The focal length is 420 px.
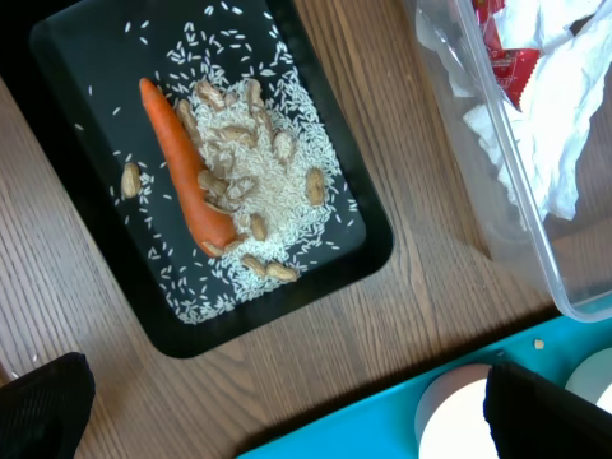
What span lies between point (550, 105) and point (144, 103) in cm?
28.5

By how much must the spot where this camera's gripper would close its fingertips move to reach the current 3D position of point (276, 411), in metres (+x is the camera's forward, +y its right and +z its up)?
(0.254, -0.021, -0.120)

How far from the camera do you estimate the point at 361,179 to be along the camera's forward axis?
31.9 cm

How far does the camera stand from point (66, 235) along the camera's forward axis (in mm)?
313

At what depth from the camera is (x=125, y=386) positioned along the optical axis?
33.6 centimetres

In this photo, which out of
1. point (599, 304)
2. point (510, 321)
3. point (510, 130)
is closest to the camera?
point (510, 130)

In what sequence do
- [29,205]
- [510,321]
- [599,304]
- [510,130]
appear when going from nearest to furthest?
1. [510,130]
2. [599,304]
3. [29,205]
4. [510,321]

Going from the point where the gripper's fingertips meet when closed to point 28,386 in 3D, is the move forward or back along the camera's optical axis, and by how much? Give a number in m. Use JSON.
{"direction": "back", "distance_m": 0.023}

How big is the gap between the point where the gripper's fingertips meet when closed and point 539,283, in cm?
23.0

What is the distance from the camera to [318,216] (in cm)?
32.1

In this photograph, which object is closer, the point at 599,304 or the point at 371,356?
the point at 599,304

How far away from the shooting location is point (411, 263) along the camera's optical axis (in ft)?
1.11

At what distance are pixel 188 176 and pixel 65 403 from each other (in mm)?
231

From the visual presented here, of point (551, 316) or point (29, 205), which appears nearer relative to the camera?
point (29, 205)

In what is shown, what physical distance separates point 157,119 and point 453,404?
30.1 cm

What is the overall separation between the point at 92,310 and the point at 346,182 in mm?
225

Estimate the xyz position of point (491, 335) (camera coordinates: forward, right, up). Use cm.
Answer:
(35.3, 15.6, -9.0)

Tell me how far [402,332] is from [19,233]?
0.31 meters

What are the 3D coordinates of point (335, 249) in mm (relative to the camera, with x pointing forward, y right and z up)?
(329, 23, -16)

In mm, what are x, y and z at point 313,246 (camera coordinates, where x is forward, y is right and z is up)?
(327, 5, -14)

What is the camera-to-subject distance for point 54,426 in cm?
7.9

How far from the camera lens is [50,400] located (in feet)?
0.25

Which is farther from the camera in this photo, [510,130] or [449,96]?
[449,96]

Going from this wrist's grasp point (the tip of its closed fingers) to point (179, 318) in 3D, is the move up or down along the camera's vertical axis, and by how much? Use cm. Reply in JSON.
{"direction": "down", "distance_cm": 3.7}

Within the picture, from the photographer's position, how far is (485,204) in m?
0.33

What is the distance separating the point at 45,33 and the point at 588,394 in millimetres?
490

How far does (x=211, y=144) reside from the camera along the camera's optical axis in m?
0.30
